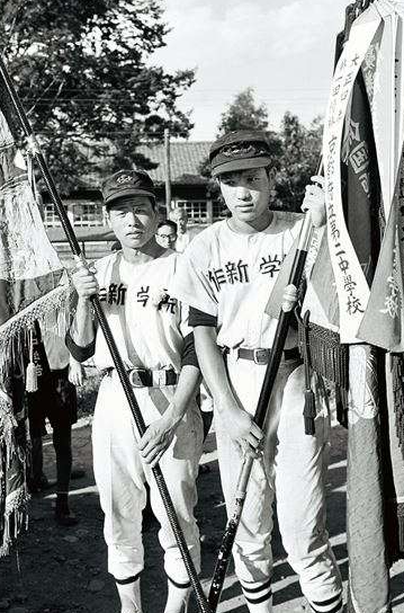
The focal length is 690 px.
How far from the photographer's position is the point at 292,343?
10.4ft

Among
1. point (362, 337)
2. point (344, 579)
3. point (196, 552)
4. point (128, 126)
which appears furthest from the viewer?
point (128, 126)

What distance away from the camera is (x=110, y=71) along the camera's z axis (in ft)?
93.1

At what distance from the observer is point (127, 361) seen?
3.41 metres

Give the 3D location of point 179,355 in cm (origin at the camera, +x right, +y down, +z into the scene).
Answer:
(-11, 24, 344)

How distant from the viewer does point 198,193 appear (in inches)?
1510

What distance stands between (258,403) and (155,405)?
0.60 m

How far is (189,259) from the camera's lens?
3.24 metres

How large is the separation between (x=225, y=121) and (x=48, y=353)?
3066 cm

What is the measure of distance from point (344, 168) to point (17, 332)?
1.82 metres

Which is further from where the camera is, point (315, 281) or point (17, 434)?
point (17, 434)

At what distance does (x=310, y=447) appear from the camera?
10.1 ft

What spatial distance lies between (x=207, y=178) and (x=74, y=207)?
23.5ft

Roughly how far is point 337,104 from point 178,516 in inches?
80.2

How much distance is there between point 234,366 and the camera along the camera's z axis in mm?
3223

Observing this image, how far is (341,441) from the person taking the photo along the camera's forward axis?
6913 millimetres

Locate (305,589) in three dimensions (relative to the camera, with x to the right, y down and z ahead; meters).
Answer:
(0.47, 1.30, 3.20)

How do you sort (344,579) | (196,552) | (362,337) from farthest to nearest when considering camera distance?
1. (344,579)
2. (196,552)
3. (362,337)

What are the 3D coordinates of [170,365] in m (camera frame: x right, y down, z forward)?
(-0.16, 0.29, 3.41)

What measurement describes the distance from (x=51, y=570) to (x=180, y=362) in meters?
1.84

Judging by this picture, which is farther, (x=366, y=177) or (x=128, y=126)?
(x=128, y=126)

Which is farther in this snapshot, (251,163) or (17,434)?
(17,434)

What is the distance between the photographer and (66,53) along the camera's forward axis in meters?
27.3
